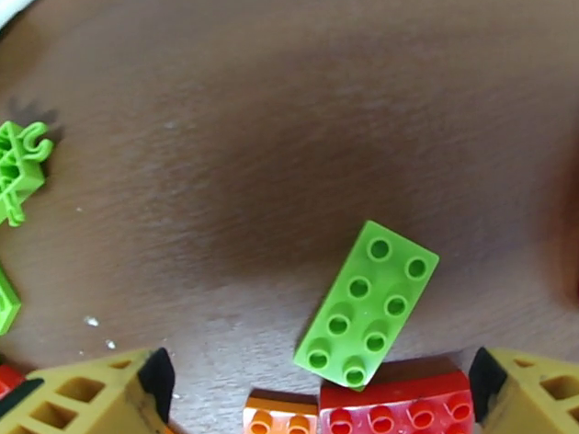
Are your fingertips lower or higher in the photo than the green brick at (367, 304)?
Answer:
lower
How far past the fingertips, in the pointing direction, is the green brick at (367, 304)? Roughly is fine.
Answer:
4 centimetres
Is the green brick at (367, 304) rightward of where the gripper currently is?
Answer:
yes
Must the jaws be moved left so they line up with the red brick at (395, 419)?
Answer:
no
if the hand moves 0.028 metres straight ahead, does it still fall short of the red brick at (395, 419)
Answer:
no
